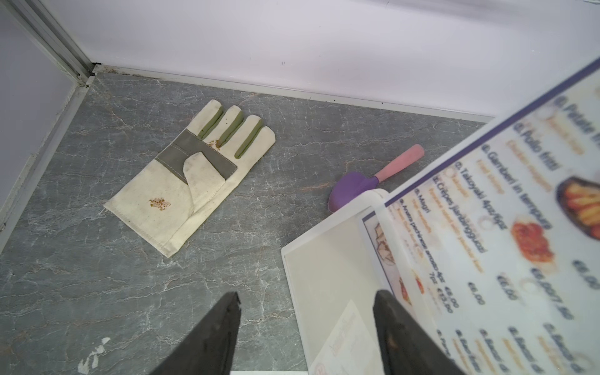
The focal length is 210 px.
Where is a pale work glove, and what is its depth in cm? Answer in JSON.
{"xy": [191, 181], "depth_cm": 34.1}
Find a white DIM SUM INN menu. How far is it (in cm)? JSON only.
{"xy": [503, 211], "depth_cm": 10.0}
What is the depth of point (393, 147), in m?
0.435
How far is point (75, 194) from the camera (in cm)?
31.9
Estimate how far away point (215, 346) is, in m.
0.072
